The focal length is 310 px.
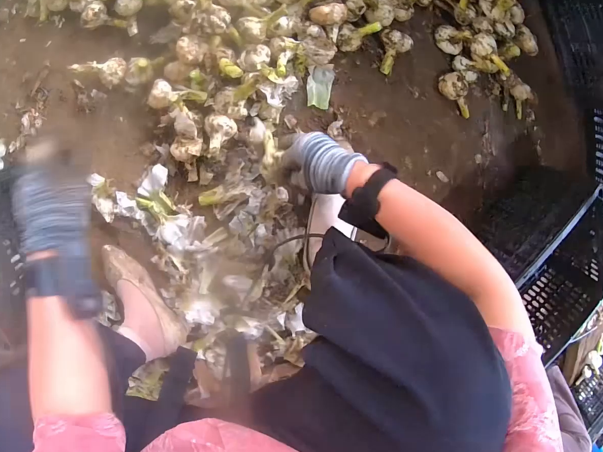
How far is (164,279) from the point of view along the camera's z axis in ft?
1.76

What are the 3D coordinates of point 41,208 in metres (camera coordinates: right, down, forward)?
(-0.234, -0.023, 0.214)

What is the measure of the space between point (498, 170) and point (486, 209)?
88 millimetres

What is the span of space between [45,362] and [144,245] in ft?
1.03

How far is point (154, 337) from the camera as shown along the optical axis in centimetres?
44.8

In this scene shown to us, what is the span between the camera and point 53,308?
0.21m

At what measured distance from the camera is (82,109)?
1.332 feet

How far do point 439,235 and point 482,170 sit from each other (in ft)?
1.18

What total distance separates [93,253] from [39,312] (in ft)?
1.01

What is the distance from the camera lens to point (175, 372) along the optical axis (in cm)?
33.6

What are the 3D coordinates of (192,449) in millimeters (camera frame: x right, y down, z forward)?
(-88, 198, 212)

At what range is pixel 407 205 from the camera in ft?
1.08

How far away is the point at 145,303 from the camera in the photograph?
1.501 feet

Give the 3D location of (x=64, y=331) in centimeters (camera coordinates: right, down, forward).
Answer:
(-21.2, 9.4, 21.2)

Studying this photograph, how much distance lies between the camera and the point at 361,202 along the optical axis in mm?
360

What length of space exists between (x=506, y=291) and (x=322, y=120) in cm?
36.1

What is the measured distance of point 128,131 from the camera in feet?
1.46
